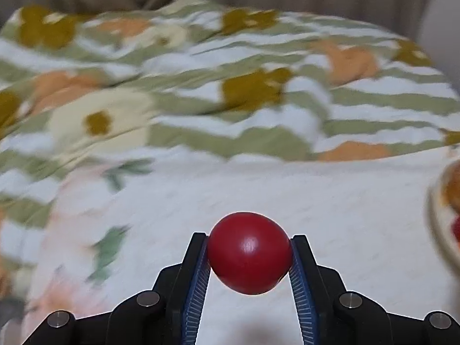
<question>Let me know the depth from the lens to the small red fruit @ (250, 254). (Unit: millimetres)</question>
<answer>Roughly 102 mm.</answer>
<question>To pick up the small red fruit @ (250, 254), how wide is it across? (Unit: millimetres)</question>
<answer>Roughly 31 mm.</answer>
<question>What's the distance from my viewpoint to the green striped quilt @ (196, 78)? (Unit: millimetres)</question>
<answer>Roughly 765 mm.</answer>
